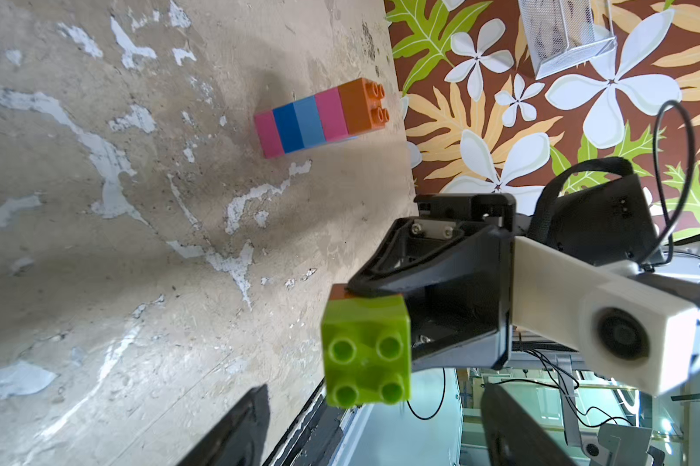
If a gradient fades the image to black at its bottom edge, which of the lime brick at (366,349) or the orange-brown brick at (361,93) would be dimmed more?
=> the lime brick
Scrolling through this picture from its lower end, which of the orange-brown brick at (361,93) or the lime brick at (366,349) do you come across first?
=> the lime brick
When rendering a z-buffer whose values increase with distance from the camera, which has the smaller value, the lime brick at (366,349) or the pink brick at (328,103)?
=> the lime brick
